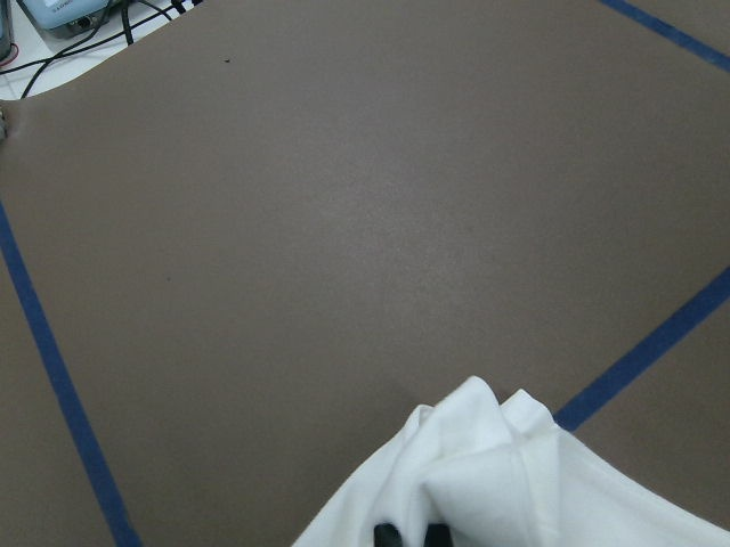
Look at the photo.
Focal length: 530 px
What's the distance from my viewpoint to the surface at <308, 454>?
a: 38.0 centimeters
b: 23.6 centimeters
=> b
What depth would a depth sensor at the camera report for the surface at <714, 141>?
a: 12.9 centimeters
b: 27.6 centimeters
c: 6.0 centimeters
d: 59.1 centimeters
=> b
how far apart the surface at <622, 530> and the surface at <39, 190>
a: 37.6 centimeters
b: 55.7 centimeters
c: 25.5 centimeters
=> a
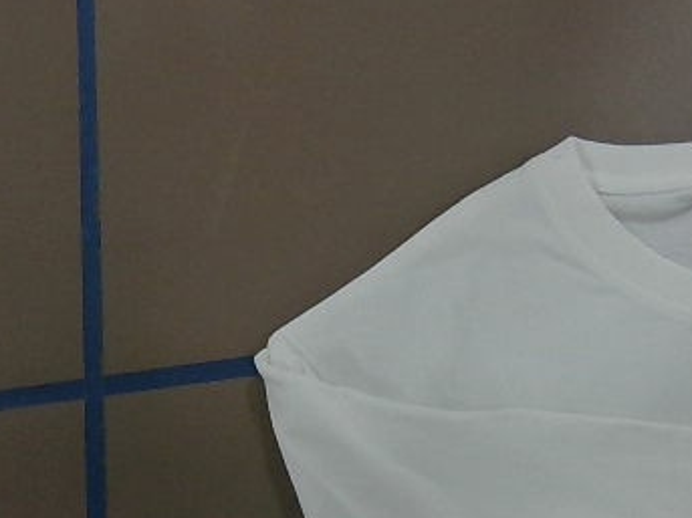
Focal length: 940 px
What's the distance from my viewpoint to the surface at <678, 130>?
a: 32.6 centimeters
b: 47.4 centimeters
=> b
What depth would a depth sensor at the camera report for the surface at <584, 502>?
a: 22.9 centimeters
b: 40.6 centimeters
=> b
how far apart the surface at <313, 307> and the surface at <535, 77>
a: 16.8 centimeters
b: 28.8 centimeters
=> a
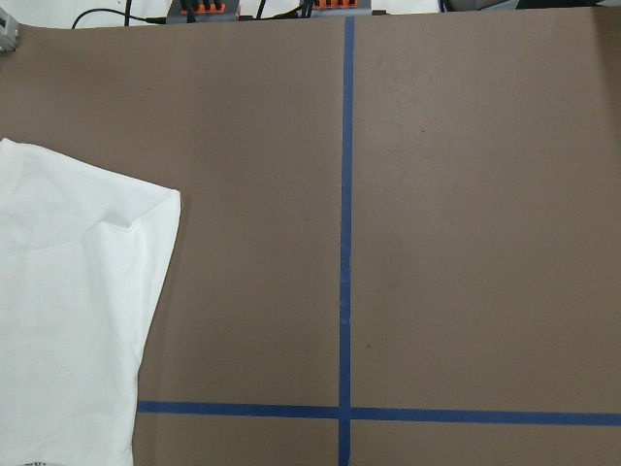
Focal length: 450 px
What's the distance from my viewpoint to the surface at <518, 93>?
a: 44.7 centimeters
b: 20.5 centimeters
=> a
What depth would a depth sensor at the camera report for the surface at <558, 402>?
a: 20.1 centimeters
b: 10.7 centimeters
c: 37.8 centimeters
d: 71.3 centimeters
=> c
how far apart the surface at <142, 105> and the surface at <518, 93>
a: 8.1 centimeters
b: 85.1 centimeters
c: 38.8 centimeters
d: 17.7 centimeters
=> c
